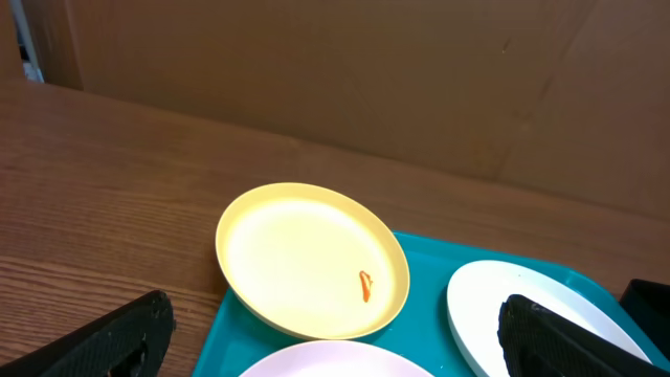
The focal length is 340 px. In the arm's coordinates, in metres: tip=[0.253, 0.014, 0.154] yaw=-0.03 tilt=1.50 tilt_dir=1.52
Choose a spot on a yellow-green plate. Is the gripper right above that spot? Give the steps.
Yellow-green plate: pixel (312, 260)
Spot straight below the gripper: below the picture
Gap right in the picture ~ 0.013 m
Gap up in the picture ~ 0.189 m
Picture right, in the arm's axes = (cos(yaw), sin(yaw)) = (cos(-0.03), sin(-0.03)) = (1.000, -0.030)
Picture up, in the arm's axes = (-sin(yaw), cos(yaw)) = (0.030, 1.000)
Move = gap right * picture right + gap up * picture up = 0.013 * (1.000, -0.030) + 0.189 * (0.030, 1.000) = (0.019, 0.189) m
Goal = tip + move = (0.253, 0.014) + (0.019, 0.189) = (0.272, 0.203) m
Distance to move = sqrt(0.019**2 + 0.189**2) = 0.190 m
Lined up (within 0.02 m)? 0.190 >= 0.02, so no
